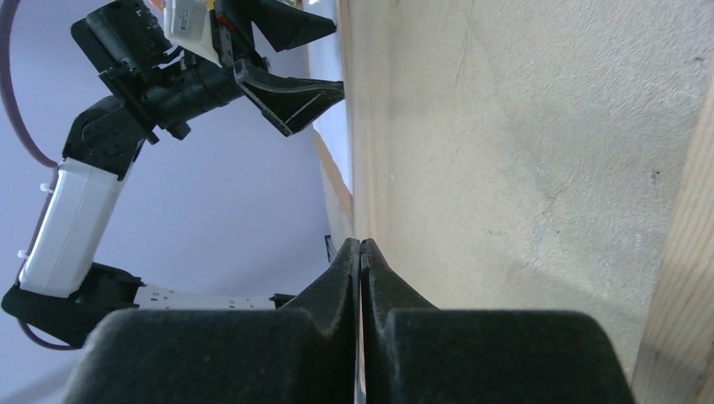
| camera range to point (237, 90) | 371 mm. |
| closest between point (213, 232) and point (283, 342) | Point (283, 342). |
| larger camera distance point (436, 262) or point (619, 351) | Point (436, 262). |
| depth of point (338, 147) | 538 mm. |
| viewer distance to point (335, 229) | 745 mm. |
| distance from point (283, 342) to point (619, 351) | 141 mm. |
